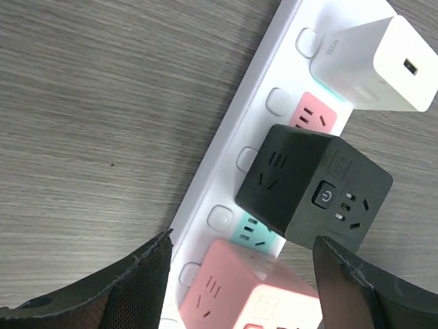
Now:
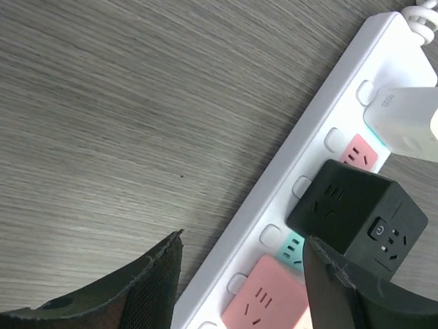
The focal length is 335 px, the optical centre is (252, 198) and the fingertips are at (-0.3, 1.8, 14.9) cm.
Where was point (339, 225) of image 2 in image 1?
[282, 196]
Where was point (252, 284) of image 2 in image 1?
[204, 273]
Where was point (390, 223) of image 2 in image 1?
[339, 186]
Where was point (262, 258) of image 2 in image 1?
[214, 243]
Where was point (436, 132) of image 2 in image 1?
[383, 72]
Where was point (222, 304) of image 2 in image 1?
[178, 298]
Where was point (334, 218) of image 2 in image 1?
[277, 189]
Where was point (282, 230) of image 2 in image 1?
[233, 211]
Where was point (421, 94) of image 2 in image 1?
[364, 32]
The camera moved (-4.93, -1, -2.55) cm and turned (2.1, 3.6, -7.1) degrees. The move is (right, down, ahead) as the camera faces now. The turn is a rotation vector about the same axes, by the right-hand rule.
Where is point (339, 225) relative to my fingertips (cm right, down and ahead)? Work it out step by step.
Match in image 1: (282, 196)
Lens distortion: small
Corrected for the turn = (282, 196) rotated by (-2.1, -3.6, 7.1) degrees = (260, 211)
Disparity in x = 260 - 339 = -79 px
Pixels from centre = 260 - 252 = 8 px
Depth = (focal length * move right - pixels from centre * move ahead) / disparity = (335 * (-4.93) - 8 * (-2.55)) / (-79) = (-1651.55 - (-20.4)) / (-79) = -1631.15 / (-79) = 20.6 cm
Right of the camera = (x - centre x) * depth / focal length = (339 - 252) * 20.6 / 335 = 5.3 cm
Down from the camera = (y - centre y) * depth / focal length = (225 - 198) * 20.6 / 335 = 1.7 cm
From the fingertips = (right, down, depth) - fingertips = (5.3, 1.7, 20.6) - (-0.3, 1.8, 14.9) = (5.6, -0.1, 5.7) cm
Is that point where the fingertips would close? no
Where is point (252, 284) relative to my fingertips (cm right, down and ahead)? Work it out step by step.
Match in image 1: (204, 273)
Lens distortion: small
Corrected for the turn = (204, 273) rotated by (-2.1, -3.6, 7.1) degrees = (172, 279)
Disparity in x = 172 - 252 = -80 px
Pixels from centre = 172 - 252 = -80 px
Depth = (focal length * move right - pixels from centre * move ahead) / disparity = (335 * (-4.93) - (-80) * (-2.55)) / (-80) = (-1651.55 - 204) / (-80) = -1855.55 / (-80) = 23.2 cm
Right of the camera = (x - centre x) * depth / focal length = (252 - 252) * 23.2 / 335 = 0.0 cm
Down from the camera = (y - centre y) * depth / focal length = (284 - 198) * 23.2 / 335 = 6.0 cm
From the fingertips = (right, down, depth) - fingertips = (0.0, 6.0, 23.2) - (-0.3, 1.8, 14.9) = (0.3, 4.2, 8.3) cm
Is that point where the fingertips would close? no
